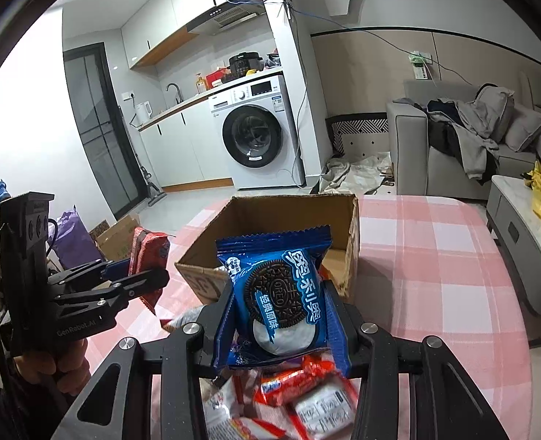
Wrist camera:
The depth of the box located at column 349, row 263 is 22.4 cm.
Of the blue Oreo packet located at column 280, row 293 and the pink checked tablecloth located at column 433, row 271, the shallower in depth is the blue Oreo packet.
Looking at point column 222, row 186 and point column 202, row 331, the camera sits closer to point column 202, row 331.
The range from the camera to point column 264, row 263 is 10.9 cm.
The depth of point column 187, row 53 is 242.7 cm.
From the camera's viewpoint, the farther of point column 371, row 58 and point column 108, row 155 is point column 108, row 155.
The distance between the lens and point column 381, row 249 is 39.4 cm.
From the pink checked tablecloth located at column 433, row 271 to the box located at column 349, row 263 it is 22.2 cm.
